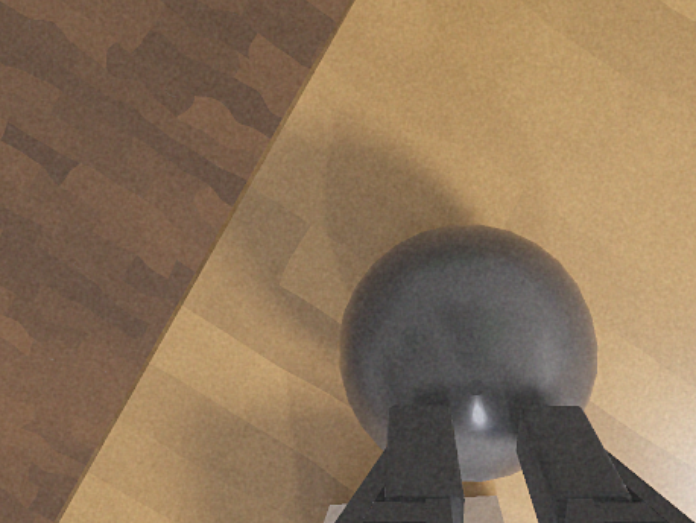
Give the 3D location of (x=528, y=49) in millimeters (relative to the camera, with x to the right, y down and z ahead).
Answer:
(47, -55, 138)

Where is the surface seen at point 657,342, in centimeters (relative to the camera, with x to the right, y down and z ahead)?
(8.5, 2.2, 13.8)

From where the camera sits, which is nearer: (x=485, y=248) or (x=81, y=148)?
(x=485, y=248)

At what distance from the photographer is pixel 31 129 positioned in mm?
974

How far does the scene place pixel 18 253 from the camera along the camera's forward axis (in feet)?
3.256

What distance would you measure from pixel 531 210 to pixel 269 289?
0.075 metres

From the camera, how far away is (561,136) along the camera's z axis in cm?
13.8

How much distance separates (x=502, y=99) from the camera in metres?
0.140

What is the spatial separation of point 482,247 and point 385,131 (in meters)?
0.057

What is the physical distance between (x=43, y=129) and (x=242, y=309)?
97.3 centimetres

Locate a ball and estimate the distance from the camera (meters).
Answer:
(467,339), 0.090 meters

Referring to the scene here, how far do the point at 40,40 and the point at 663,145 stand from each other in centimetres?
106.3

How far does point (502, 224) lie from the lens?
0.466 ft

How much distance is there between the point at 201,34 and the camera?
92.1 centimetres

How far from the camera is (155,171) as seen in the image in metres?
0.947

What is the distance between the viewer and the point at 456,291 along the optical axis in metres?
0.094
